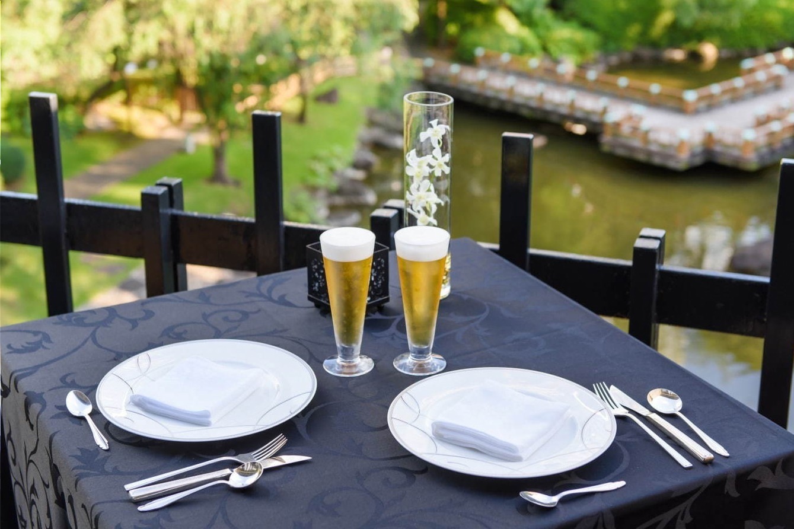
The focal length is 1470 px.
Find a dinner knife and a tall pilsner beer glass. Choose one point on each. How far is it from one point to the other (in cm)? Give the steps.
Dinner knife: at (203, 479), depth ≈ 168.0 cm
Tall pilsner beer glass: at (347, 295), depth ≈ 186.7 cm
Difference in the image plane ≈ 26.1 cm
Depth difference = 186.7 - 168.0 = 18.7 cm
Total distance = √(difference in the image plane² + depth difference²) = √(26.1² + 18.7²) = 32.1 cm
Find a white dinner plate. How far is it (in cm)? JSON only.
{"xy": [472, 461], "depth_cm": 170.4}
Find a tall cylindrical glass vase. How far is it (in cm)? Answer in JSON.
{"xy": [428, 164], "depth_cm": 210.5}
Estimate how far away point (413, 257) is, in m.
1.852
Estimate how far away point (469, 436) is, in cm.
172.8
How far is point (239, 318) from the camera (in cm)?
213.5
